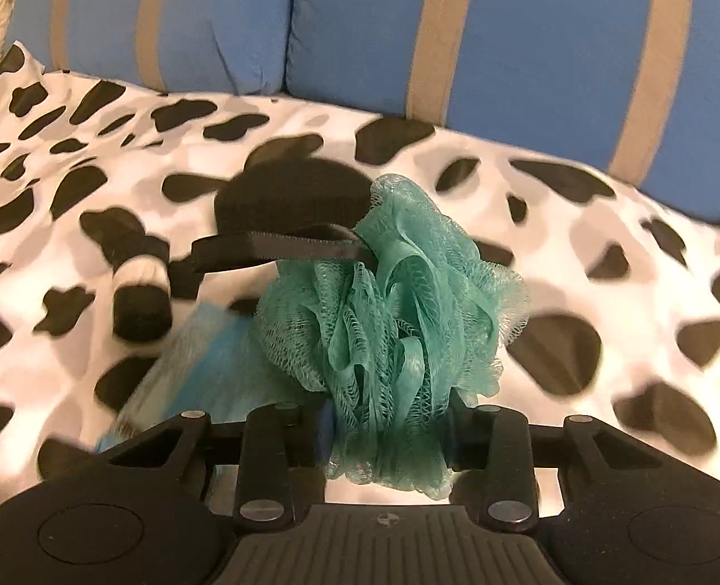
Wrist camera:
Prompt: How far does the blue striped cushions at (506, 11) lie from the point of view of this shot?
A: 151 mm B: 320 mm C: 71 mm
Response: B: 320 mm

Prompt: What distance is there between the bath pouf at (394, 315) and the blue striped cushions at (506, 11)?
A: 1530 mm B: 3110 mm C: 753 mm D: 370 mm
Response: D: 370 mm

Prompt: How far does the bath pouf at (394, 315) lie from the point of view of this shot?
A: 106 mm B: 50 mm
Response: A: 106 mm

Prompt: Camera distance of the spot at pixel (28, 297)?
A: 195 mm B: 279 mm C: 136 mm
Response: B: 279 mm

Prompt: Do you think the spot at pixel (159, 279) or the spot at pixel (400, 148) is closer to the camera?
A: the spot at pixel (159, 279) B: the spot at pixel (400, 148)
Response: A: the spot at pixel (159, 279)

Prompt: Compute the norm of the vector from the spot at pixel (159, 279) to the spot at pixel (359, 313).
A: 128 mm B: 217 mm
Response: B: 217 mm

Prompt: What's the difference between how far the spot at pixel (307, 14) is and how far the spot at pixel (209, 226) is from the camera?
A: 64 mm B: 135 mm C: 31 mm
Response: A: 64 mm

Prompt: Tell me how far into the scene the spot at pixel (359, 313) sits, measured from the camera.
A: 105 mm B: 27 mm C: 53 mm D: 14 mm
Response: A: 105 mm

